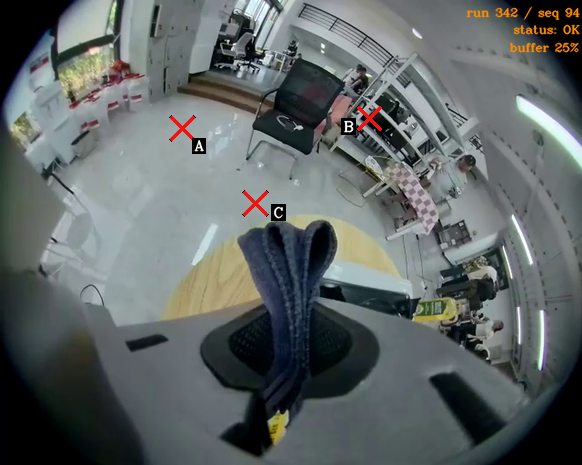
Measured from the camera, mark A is 106 cm away.
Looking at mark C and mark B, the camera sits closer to mark C.
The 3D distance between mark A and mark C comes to 127 cm.
